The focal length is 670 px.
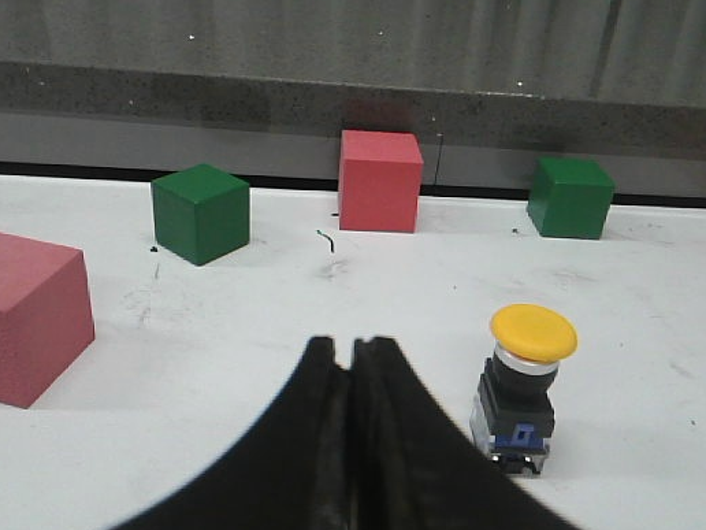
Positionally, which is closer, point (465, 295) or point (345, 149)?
point (465, 295)

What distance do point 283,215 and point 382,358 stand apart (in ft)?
1.409

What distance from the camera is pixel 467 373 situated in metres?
0.388

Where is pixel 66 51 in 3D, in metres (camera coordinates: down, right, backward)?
(-0.174, -0.233, -0.545)

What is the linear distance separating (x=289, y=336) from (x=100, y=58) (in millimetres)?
298

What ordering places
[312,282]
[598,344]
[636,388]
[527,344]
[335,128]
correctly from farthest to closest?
[335,128]
[312,282]
[598,344]
[636,388]
[527,344]

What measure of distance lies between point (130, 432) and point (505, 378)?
0.592 ft

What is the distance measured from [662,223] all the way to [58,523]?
49.9 centimetres

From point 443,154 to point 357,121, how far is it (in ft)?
0.263

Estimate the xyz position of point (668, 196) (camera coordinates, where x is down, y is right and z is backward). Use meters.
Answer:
(-0.061, 0.281, -0.597)

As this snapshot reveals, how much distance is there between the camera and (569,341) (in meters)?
0.293

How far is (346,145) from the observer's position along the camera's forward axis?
0.507 m

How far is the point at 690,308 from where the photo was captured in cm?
46.3

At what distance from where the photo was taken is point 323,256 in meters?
0.485

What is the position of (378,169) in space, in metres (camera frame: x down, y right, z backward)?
(-0.071, 0.019, -0.493)

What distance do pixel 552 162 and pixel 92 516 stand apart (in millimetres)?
418

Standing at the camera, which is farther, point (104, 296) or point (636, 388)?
point (104, 296)

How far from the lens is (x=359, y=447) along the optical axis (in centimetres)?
10.6

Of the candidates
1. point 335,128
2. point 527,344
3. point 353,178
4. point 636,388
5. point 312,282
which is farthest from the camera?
point 335,128

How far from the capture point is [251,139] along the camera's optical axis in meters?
0.557

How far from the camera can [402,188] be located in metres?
0.502

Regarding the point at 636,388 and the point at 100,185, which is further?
the point at 100,185

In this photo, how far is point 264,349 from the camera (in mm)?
391
